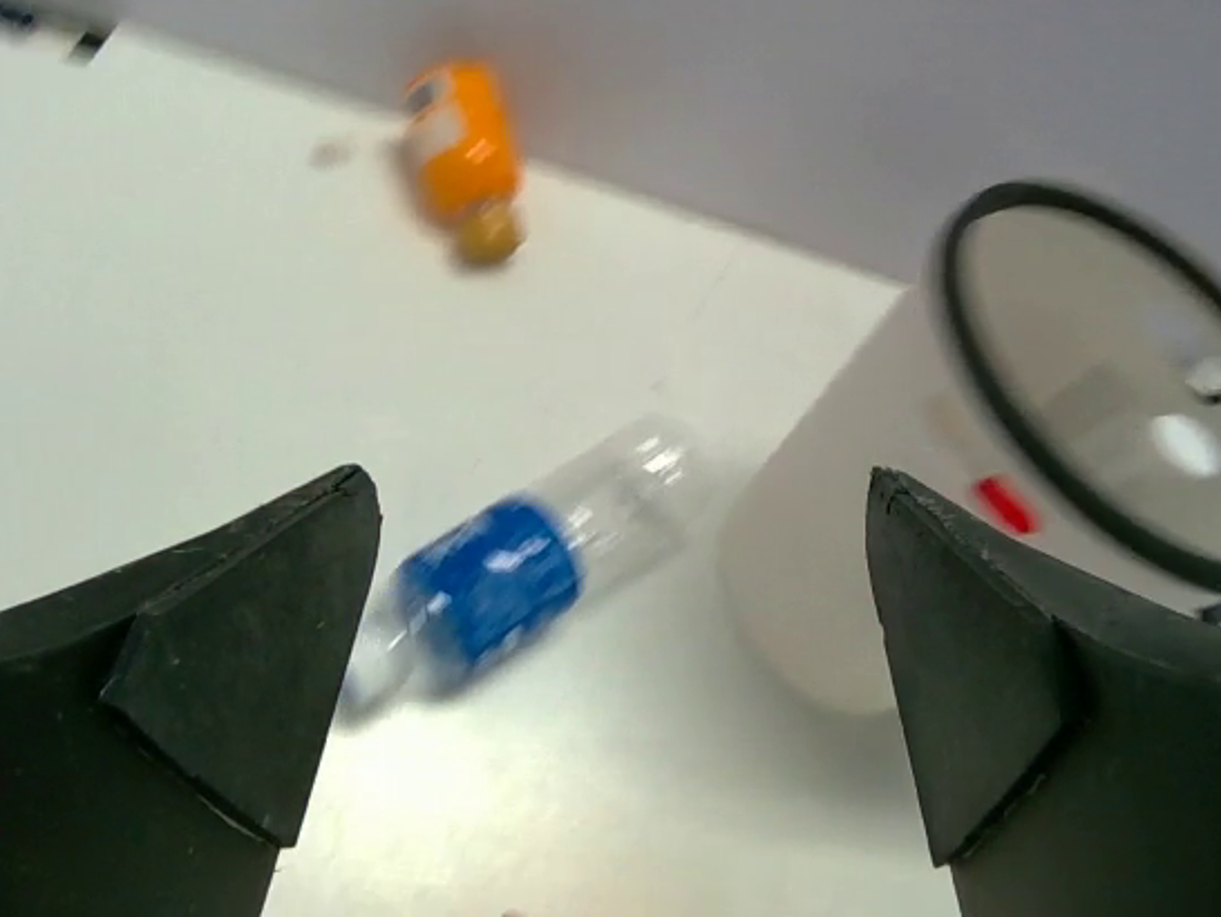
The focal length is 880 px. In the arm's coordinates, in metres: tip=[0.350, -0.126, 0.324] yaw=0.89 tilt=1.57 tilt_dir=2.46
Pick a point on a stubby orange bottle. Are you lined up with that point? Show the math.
Stubby orange bottle: pixel (459, 135)
Going straight down, the gripper lands at: (356, 846)
Gap right in the image: about -0.030 m, ignoring height (the point only appears right of the landing spot because of the viewpoint)
Gap up in the image: about 0.380 m
Image right, in the arm's axes = (cos(yaw), sin(yaw)) = (cos(0.89), sin(0.89)) = (0.629, 0.777)
Image up, in the arm's axes = (-sin(yaw), cos(yaw)) = (-0.777, 0.629)
Move = gap right * image right + gap up * image up = -0.030 * (0.629, 0.777) + 0.380 * (-0.777, 0.629) = (-0.314, 0.216) m
Target = tip + move = (0.350, -0.126) + (-0.314, 0.216) = (0.036, 0.090) m
Distance to move = sqrt((-0.314)^2 + 0.216^2) = 0.381 m
Lined up (within 0.02 m)? 0.381 >= 0.02, so no
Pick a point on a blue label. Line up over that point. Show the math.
Blue label: pixel (495, 580)
Going straight down, the gripper lands at: (356, 846)
Gap right in the image: about 0.032 m
Gap up in the image: about 0.100 m
Image right, in the arm's axes = (cos(yaw), sin(yaw)) = (cos(0.89), sin(0.89)) = (0.629, 0.777)
Image up, in the arm's axes = (-sin(yaw), cos(yaw)) = (-0.777, 0.629)
Move = gap right * image right + gap up * image up = 0.032 * (0.629, 0.777) + 0.100 * (-0.777, 0.629) = (-0.058, 0.088) m
Target = tip + move = (0.350, -0.126) + (-0.058, 0.088) = (0.292, -0.038) m
Distance to move = sqrt((-0.058)^2 + 0.088^2) = 0.105 m
Lined up to begin with (within 0.02 m)? 0.105 >= 0.02, so no
